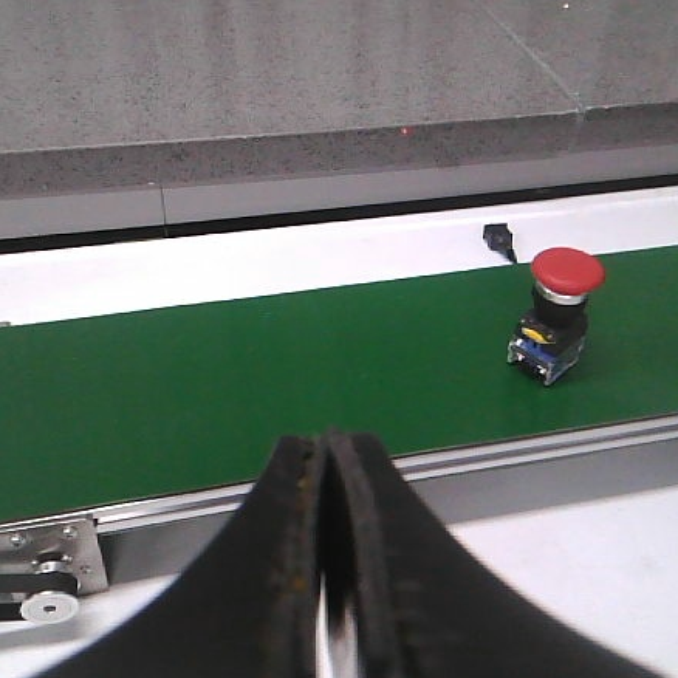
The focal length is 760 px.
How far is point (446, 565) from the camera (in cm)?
7.8
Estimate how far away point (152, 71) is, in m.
0.710
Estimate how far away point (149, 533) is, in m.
0.444
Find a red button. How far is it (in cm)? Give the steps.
Position in the image: (565, 271)
Edge pixels: (533, 271), (604, 271)
Size in the image = 604 − 533 = 71 px
True size ≈ 3.6 cm
Distance from the camera = focal length × true size ÷ size in the image = 760 × 3.6 ÷ 71 = 38.5 cm
